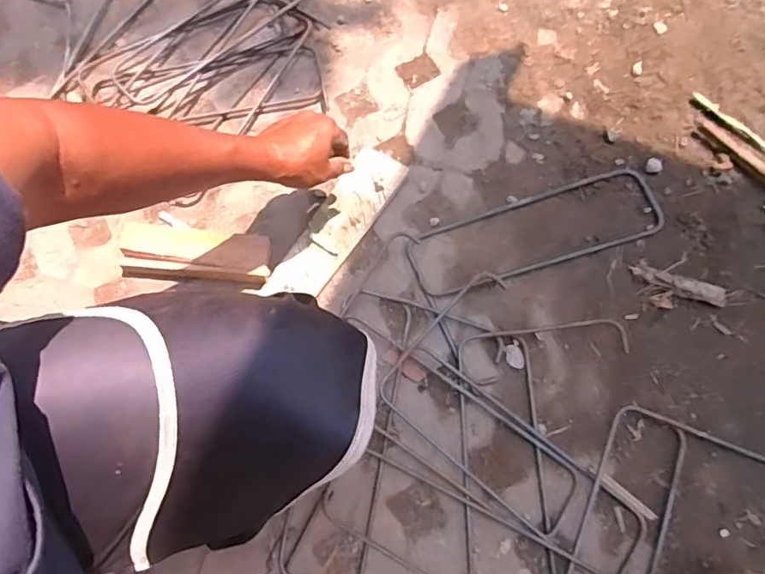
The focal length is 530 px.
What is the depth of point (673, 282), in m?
0.69
